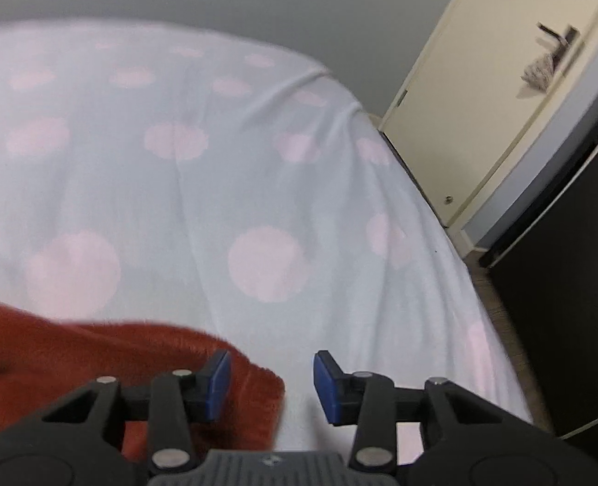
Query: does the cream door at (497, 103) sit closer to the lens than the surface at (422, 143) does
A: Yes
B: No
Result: A
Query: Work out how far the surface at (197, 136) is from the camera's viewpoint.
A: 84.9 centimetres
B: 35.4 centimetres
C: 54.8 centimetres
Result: B
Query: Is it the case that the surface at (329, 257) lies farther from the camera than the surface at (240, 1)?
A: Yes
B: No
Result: B
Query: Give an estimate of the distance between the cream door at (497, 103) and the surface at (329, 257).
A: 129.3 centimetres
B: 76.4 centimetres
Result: A
